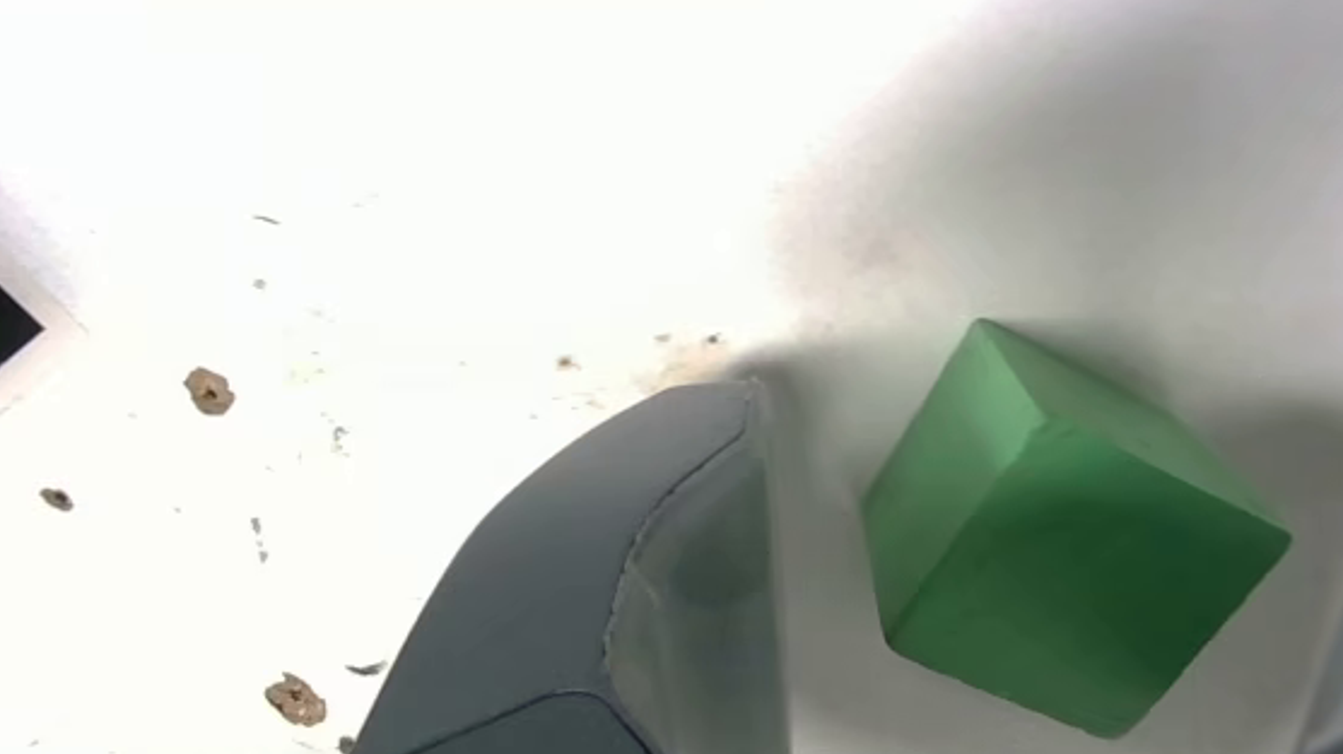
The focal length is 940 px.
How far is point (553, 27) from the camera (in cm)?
13.1
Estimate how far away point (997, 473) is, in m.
0.116
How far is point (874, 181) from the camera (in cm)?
13.9
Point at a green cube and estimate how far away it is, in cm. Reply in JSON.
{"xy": [1062, 538], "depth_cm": 11.9}
